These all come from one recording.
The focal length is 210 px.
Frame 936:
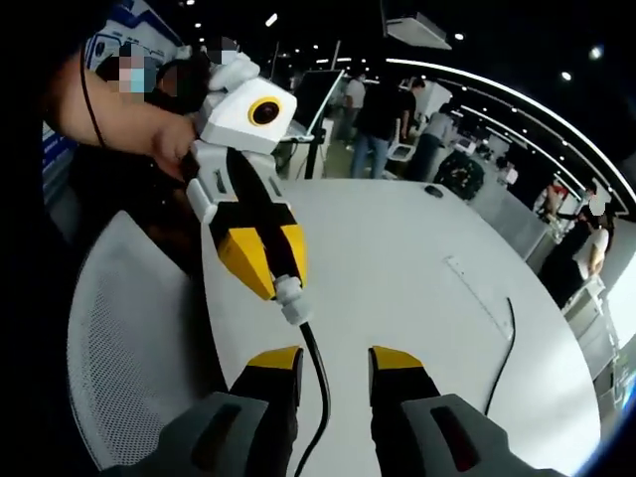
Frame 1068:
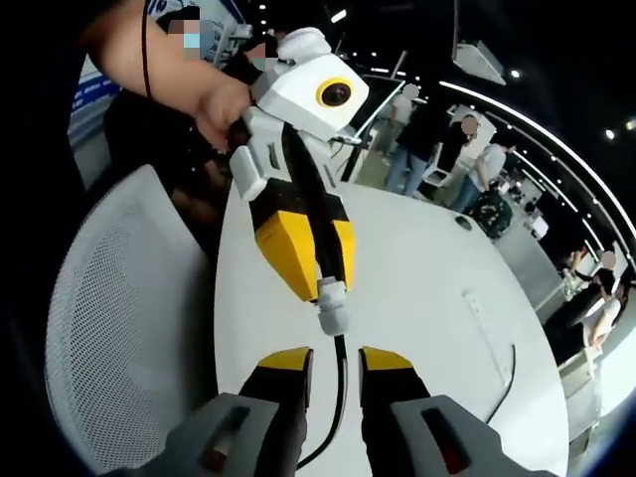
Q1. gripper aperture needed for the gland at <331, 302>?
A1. 1.5 cm, roughly.

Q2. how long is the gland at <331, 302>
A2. Estimated 3.3 cm.

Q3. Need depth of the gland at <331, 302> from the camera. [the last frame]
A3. It's roughly 10.7 cm from the lens.

